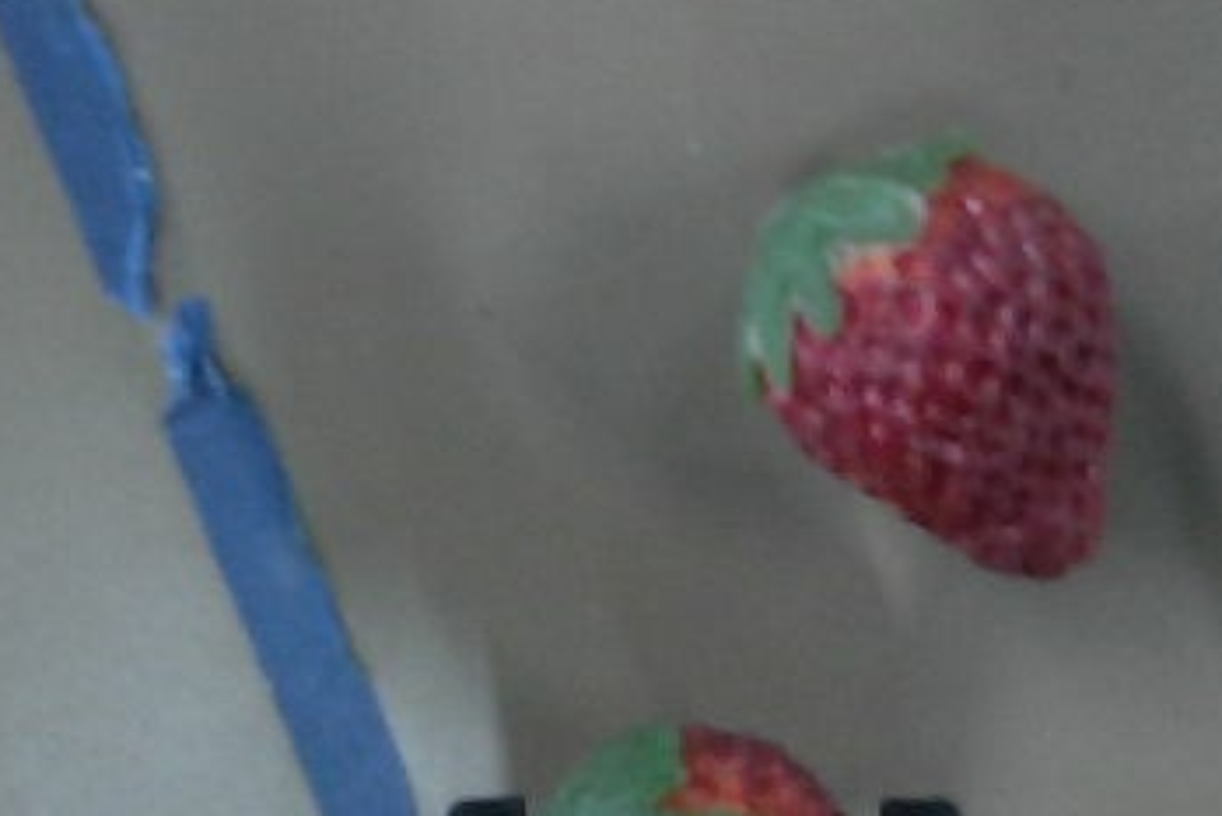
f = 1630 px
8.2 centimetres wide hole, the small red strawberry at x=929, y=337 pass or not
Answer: yes
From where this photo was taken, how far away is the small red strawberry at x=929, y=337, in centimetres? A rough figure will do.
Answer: 13 centimetres
